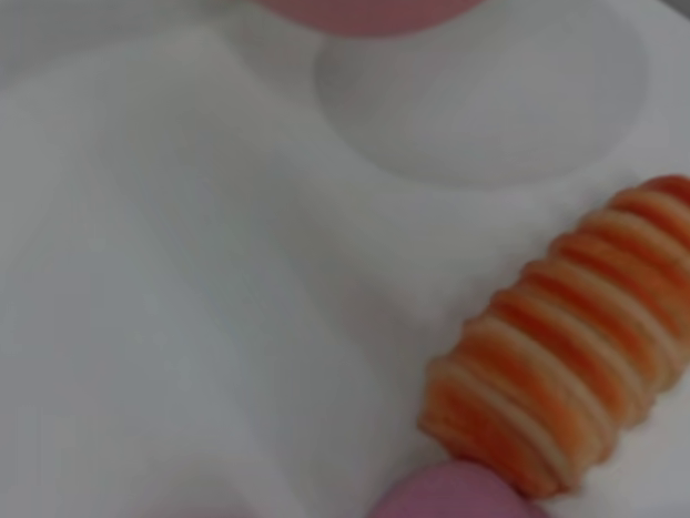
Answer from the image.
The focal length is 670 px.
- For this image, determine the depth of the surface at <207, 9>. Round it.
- 14 in
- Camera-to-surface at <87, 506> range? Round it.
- 10 in
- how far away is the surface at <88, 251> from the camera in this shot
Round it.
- 12 in
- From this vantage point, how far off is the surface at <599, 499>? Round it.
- 9 in
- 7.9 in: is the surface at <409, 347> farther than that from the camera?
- yes
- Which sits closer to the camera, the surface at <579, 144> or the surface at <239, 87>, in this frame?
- the surface at <579, 144>
